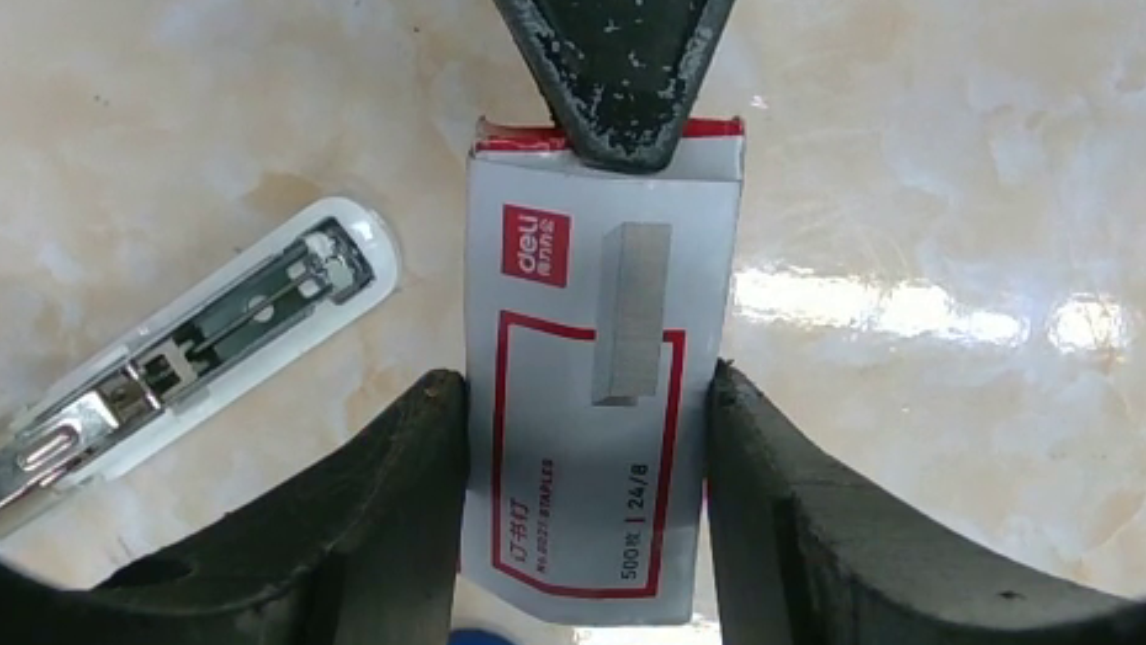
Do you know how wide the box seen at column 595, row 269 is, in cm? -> I'd estimate 3.4 cm.
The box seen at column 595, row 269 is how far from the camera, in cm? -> The camera is 12.6 cm from the box seen at column 595, row 269.
